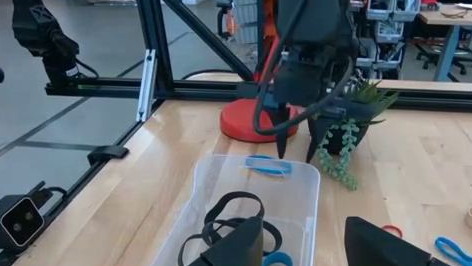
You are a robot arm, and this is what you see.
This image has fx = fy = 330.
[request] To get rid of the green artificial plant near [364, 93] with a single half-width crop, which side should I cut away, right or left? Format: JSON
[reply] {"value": "right"}
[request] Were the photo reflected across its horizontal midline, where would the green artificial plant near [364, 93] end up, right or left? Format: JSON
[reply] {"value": "right"}
